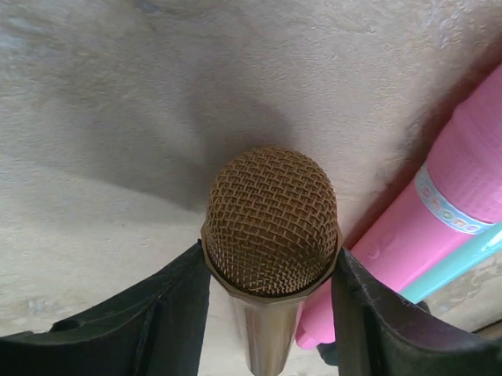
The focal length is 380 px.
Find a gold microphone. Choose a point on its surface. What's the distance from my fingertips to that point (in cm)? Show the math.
Where the fingertips would meet: at (272, 250), depth: about 14.8 cm
Gold microphone: at (272, 238), depth: about 11.1 cm
Ahead = object depth - fingertip depth = 11.1 - 14.8 = -3.7 cm
Right of the fingertips: about 0.2 cm
Down from the fingertips: about -1.0 cm
Total distance = sqrt(ahead^2 + right^2 + down^2) = sqrt((-3.7)^2 + 0.2^2 + (-1.0)^2) = 3.8 cm
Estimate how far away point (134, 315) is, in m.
0.08
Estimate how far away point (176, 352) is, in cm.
9.3
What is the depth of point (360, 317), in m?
0.08
